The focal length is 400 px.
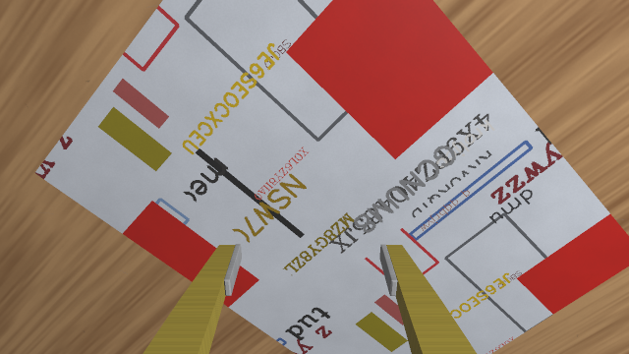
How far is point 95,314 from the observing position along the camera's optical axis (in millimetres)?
262

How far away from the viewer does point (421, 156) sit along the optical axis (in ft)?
0.710

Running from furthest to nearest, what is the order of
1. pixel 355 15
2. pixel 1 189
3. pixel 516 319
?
pixel 516 319, pixel 1 189, pixel 355 15

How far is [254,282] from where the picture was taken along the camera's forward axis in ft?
0.824

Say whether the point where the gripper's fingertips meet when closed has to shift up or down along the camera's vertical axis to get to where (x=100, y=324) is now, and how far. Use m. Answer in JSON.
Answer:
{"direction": "down", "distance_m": 0.068}

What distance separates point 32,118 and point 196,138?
0.279 ft

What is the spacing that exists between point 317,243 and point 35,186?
6.47 inches

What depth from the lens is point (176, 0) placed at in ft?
0.605

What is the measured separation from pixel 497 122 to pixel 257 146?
12.8 centimetres

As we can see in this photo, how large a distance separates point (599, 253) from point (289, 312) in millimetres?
197

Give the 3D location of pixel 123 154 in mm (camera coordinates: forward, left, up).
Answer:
(216, 104, 12)

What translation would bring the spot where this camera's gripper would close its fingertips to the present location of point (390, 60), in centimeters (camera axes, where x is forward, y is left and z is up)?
(2.9, -3.9, 8.9)

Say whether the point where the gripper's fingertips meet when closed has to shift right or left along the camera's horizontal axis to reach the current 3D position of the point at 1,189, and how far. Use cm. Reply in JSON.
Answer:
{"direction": "left", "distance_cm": 17.6}

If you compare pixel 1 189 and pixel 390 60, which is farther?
pixel 1 189

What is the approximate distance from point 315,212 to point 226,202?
0.052m

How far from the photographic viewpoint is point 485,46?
0.193 meters

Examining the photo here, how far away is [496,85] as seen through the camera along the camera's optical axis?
0.201 metres

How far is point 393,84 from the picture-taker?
0.657 ft

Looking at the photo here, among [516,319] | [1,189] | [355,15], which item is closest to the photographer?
[355,15]

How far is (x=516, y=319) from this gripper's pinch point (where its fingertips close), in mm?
179

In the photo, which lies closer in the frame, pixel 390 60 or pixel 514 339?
pixel 390 60

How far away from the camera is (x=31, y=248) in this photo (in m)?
0.241

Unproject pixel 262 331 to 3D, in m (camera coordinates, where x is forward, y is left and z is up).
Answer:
(0.268, 0.035, -0.105)

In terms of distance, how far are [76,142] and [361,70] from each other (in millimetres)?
156

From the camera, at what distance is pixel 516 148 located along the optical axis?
0.215 meters

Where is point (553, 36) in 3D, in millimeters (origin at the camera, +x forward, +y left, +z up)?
(191, -116, 68)
